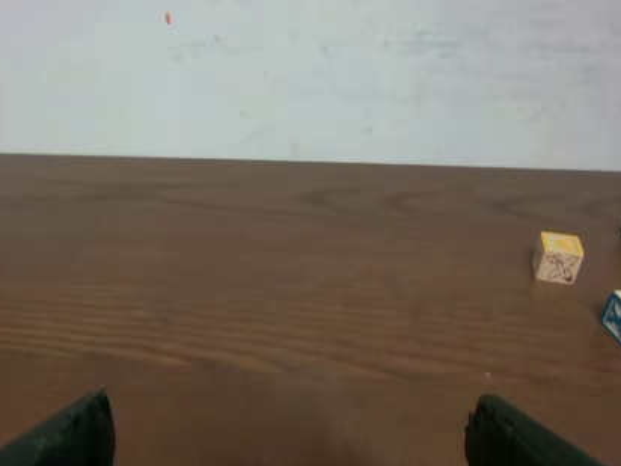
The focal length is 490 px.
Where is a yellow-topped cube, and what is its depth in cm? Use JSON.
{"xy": [556, 260], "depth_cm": 38.8}
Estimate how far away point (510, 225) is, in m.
0.477
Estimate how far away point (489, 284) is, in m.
0.400
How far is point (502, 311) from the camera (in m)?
0.370
